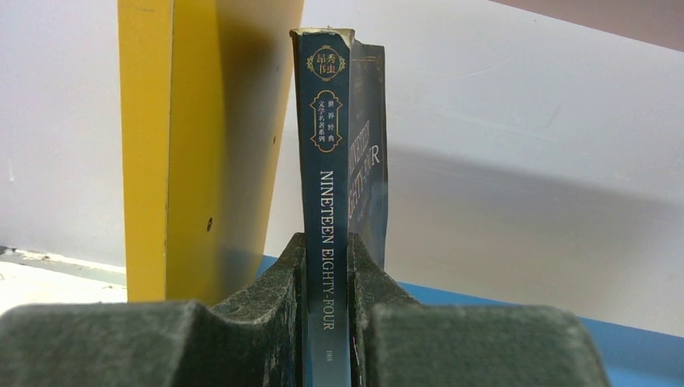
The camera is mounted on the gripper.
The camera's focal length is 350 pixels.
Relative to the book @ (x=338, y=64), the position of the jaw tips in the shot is lower.
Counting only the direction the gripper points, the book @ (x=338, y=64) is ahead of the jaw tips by 1.3 centimetres.
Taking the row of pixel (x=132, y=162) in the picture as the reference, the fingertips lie below it.
